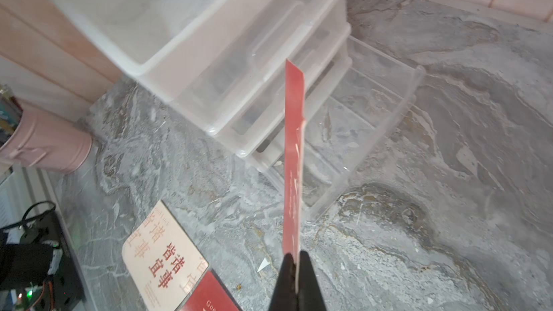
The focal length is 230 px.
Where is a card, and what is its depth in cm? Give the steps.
Position in the image: (166, 264)
Edges: (134, 282), (190, 240)
Size in pixels = sqrt((190 - 134)**2 + (282 - 240)**2) = 70 px
True size ~ 10.0 cm
Distance = focal length * true size / size in pixels = 230 * 10.0 / 70 = 32.9 cm
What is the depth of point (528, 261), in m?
0.237
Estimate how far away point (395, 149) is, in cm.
31.7
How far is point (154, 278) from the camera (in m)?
0.335
